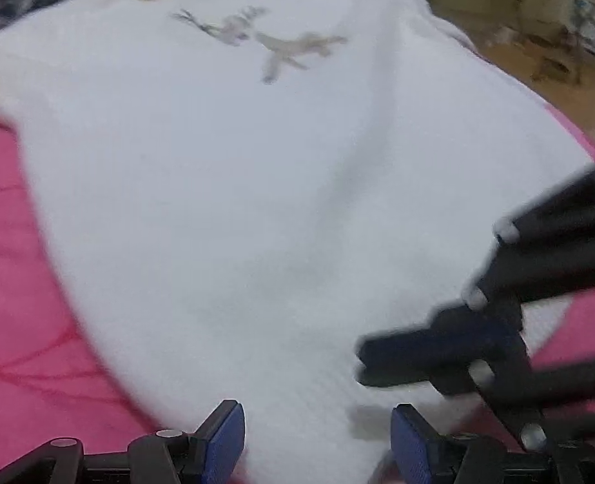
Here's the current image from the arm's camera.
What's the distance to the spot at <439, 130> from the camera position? around 14.2 inches
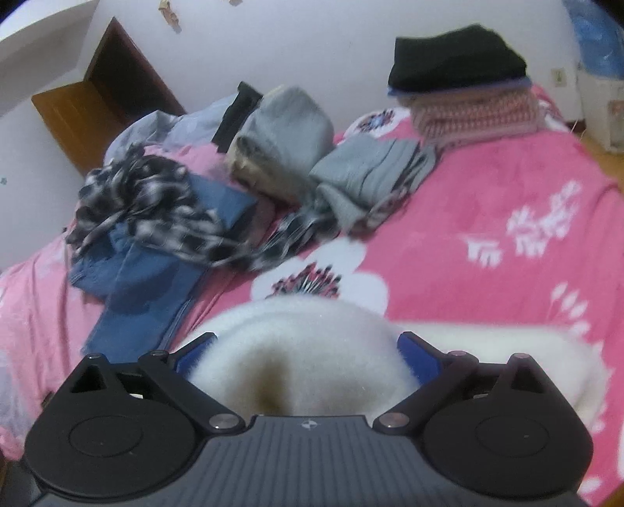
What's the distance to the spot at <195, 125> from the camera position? around 26.4 inches
